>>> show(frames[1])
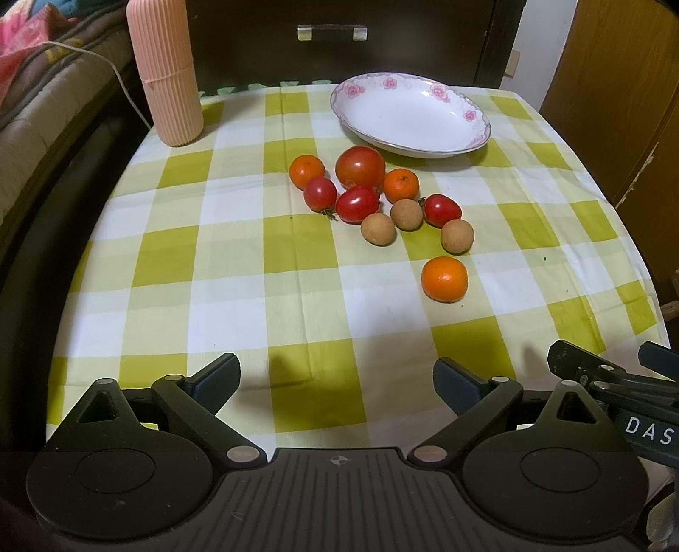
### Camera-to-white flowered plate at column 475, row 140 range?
29.2 centimetres

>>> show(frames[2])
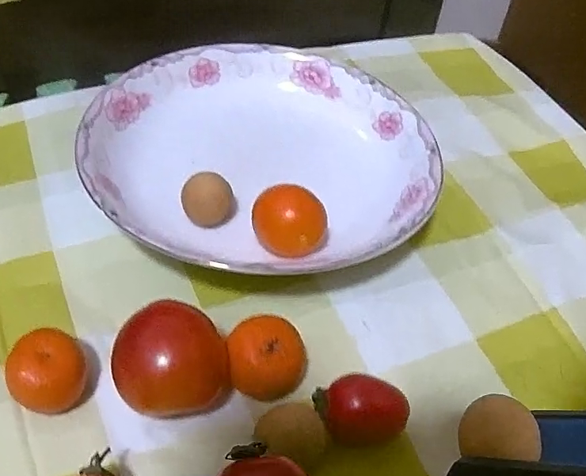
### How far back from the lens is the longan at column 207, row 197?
26.7 centimetres

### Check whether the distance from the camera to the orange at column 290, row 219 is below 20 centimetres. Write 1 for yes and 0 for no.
0

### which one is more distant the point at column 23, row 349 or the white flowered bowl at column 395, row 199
the white flowered bowl at column 395, row 199

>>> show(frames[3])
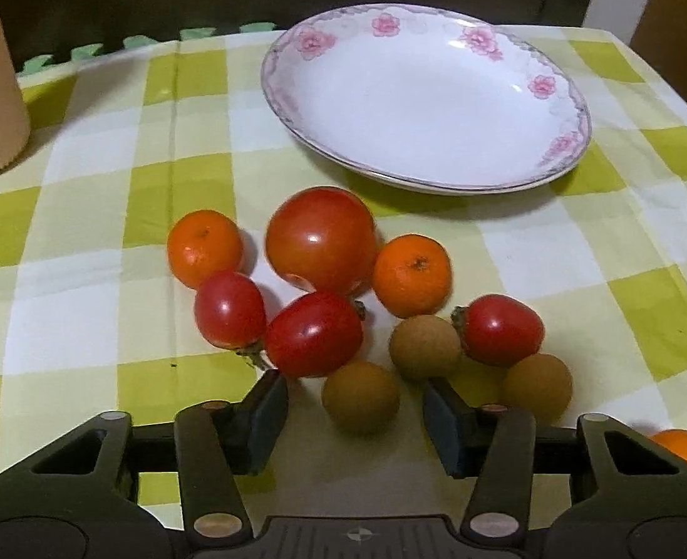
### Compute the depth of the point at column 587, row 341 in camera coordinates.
18.7 centimetres

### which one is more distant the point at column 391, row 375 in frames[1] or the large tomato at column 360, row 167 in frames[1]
the large tomato at column 360, row 167 in frames[1]

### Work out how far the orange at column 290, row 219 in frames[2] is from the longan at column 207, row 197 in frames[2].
4.1 centimetres

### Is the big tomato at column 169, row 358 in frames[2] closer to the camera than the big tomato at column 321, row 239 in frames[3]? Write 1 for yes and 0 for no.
0

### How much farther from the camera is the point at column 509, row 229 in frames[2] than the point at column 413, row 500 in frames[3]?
17.3 centimetres

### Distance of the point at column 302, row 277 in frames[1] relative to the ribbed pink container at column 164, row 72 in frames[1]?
24.5 centimetres

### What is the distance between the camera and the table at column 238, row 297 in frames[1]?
21.8 centimetres

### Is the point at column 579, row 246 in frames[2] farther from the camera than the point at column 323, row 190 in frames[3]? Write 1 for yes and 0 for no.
1

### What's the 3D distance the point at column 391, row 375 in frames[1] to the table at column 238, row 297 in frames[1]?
11.8 centimetres

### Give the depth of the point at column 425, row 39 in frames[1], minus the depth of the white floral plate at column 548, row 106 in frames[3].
8.3 centimetres

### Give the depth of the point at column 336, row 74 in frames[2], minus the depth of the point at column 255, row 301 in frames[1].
13.3 centimetres

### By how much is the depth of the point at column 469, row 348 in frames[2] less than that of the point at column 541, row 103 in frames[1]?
50.0 centimetres

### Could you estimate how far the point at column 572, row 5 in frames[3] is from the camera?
32.4 centimetres

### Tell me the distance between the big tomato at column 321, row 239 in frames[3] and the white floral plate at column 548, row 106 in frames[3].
17.9 centimetres

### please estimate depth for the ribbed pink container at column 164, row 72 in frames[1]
22.0 centimetres

